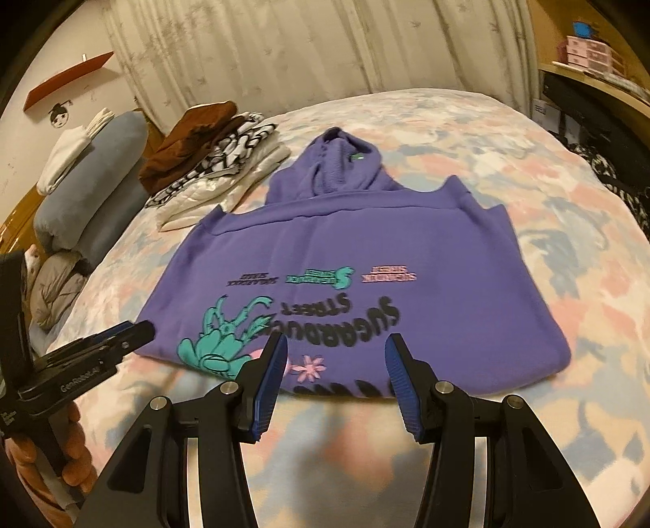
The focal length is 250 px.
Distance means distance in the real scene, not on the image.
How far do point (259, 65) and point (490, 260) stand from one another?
1555 mm

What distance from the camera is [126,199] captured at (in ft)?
2.526

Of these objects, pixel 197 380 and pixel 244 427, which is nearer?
pixel 244 427

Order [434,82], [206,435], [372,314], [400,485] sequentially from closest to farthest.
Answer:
[206,435] < [400,485] < [372,314] < [434,82]

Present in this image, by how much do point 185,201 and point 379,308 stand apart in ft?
1.708

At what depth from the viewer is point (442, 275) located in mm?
256

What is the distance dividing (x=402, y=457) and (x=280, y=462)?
0.113 meters

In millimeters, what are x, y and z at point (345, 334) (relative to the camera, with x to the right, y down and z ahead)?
(16, 57, 241)

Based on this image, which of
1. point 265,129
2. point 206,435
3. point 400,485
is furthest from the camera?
point 265,129

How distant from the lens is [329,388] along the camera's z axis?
0.692 ft

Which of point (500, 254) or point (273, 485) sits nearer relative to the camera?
point (273, 485)

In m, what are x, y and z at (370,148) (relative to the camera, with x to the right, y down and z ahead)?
(0.081, -0.252, 0.447)

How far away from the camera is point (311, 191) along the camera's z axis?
41.4 cm

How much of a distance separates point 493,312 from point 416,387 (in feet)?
0.637

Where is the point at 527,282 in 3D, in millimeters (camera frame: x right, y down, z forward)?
(224, 7, 219)

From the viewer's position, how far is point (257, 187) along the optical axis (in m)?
0.571

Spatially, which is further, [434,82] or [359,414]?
[434,82]

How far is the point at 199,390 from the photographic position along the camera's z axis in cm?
25.5

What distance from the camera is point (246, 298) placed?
12.11 inches

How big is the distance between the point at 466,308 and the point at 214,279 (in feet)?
1.102

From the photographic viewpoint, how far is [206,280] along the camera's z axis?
13.98 inches

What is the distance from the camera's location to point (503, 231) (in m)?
0.267

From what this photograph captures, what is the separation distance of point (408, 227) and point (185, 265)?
0.359 meters
